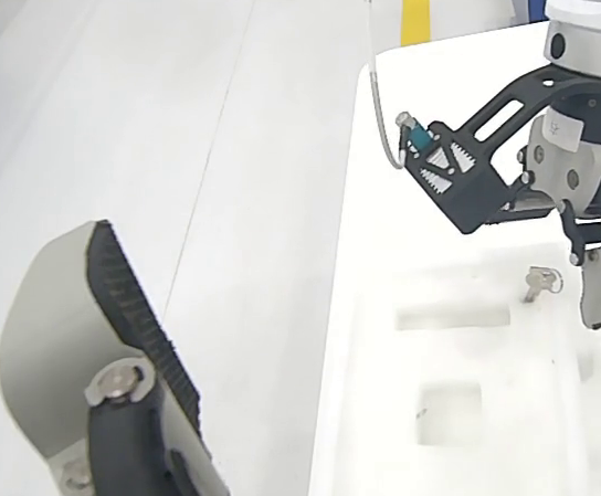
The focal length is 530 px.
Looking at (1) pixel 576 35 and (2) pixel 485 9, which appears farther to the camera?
(2) pixel 485 9

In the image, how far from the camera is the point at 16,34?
2724 millimetres

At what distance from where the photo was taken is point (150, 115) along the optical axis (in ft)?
6.36

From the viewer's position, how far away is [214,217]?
5.061 feet

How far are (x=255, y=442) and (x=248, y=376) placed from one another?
0.15m

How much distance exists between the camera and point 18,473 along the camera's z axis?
1.35 m

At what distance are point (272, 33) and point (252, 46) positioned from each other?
87 millimetres

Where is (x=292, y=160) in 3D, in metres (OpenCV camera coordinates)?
(-0.022, -0.248, 1.543)

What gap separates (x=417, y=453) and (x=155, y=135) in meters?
1.66

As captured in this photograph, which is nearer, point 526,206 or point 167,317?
point 526,206

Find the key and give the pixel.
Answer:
[537,285]

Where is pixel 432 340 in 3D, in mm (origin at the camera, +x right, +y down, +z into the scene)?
(109, 78, 435)

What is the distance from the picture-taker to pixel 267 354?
1235mm

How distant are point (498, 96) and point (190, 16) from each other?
2189 mm

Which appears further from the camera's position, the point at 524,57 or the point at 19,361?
the point at 524,57

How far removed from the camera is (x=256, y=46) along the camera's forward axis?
193.0 centimetres

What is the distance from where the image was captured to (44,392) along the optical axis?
93 millimetres

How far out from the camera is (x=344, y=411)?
426mm
